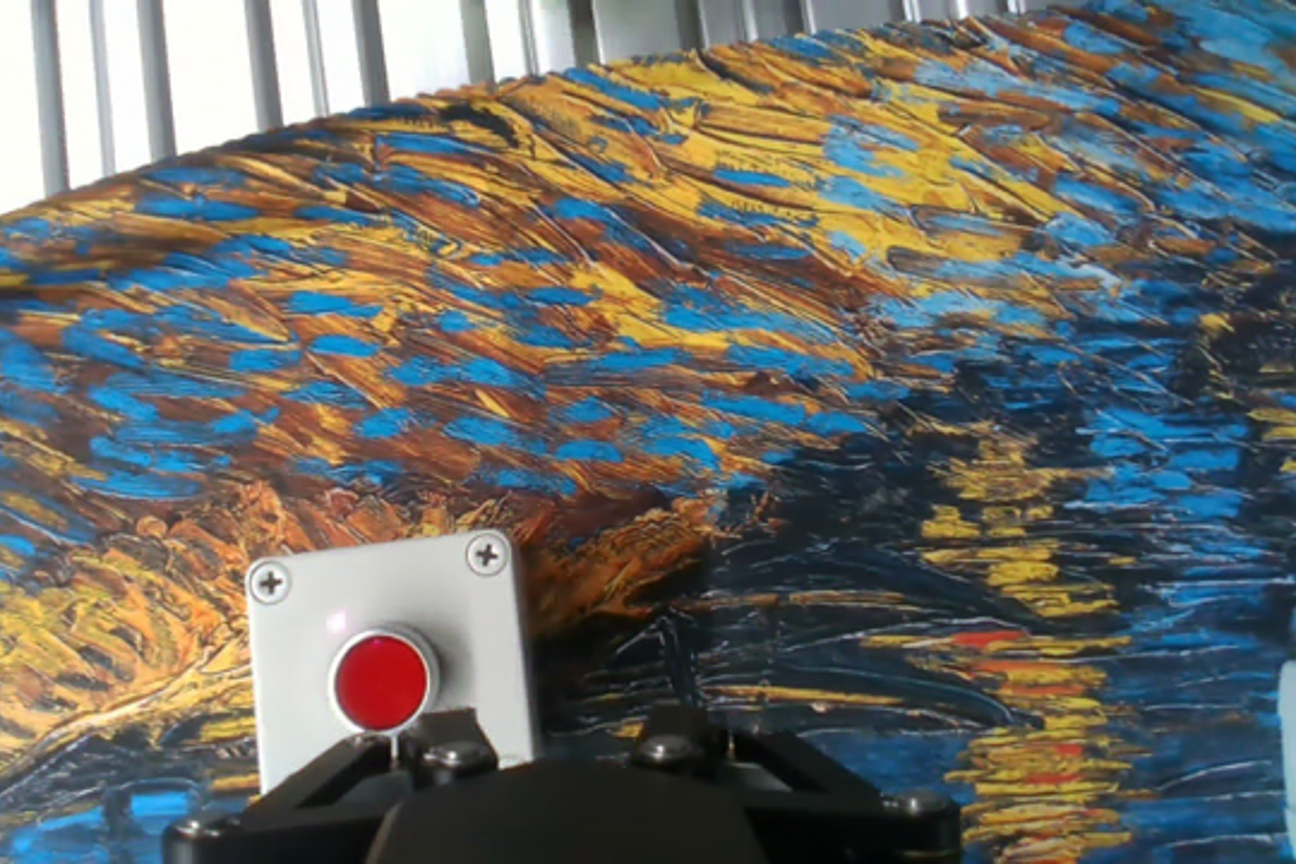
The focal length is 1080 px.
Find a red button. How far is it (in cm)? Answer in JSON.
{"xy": [380, 680], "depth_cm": 28.3}
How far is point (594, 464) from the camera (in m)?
0.39
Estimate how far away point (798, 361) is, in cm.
39.1
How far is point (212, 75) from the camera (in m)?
0.40
